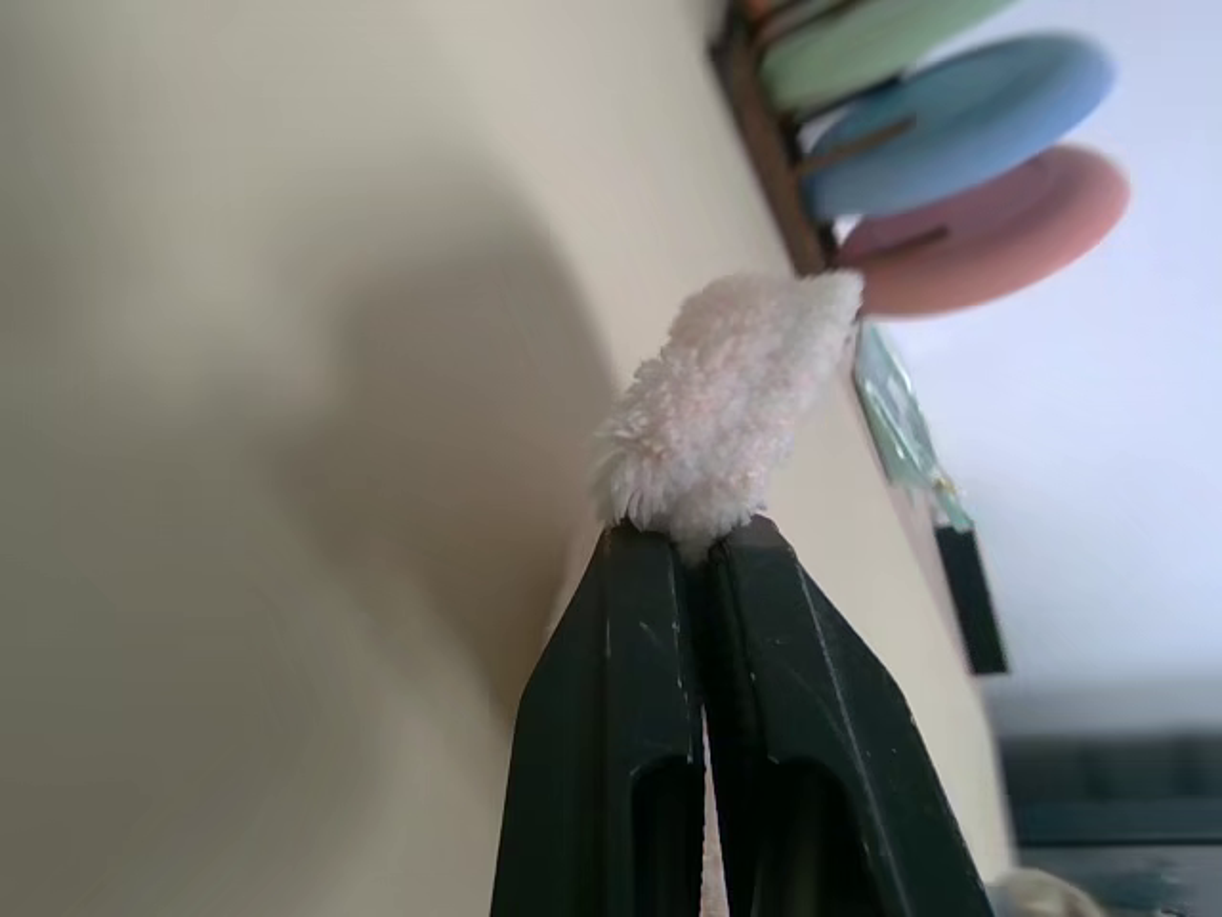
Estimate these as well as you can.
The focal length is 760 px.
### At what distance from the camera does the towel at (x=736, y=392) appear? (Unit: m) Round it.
about 0.09m

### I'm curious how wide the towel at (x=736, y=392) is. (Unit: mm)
about 20mm

